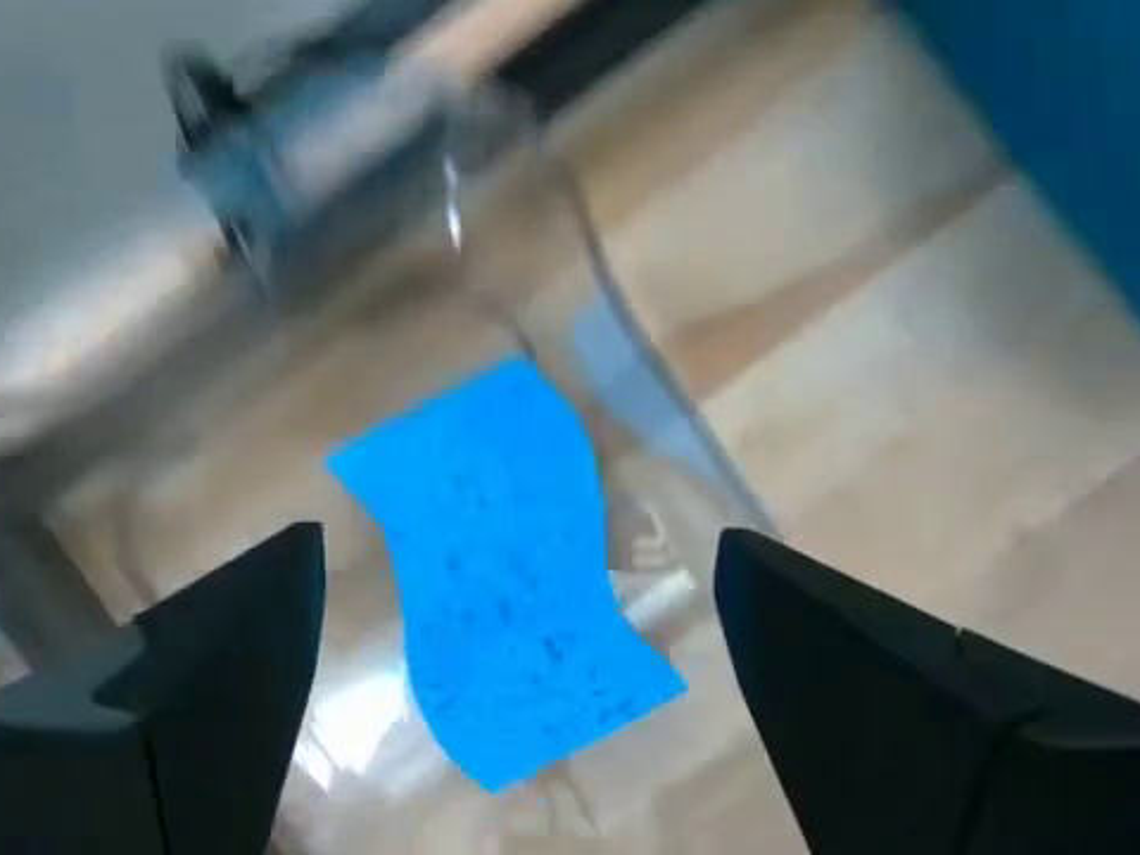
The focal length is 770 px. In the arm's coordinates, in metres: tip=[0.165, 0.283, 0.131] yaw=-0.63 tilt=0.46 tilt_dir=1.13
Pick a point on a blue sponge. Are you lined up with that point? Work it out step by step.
Blue sponge: pixel (509, 583)
Spot straight below the gripper: (539, 544)
Offset right in the image ≈ -0.008 m
Offset up in the image ≈ -0.011 m
Image right, in the arm's axes = (cos(yaw), sin(yaw)) = (cos(-0.63), sin(-0.63)) = (0.808, -0.589)
Image up, in the arm's axes = (-sin(yaw), cos(yaw)) = (0.589, 0.808)
Move = offset right × image right + offset up × image up = -0.008 × (0.808, -0.589) + (-0.011) × (0.589, 0.808) = (-0.013, -0.004) m
Goal = tip + move = (0.165, 0.283) + (-0.013, -0.004) = (0.152, 0.279) m
Length of the move = √((-0.013)² + (-0.004)²) = 0.014 m
Lined up (within 0.02 m)? 0.014 < 0.02, so yes
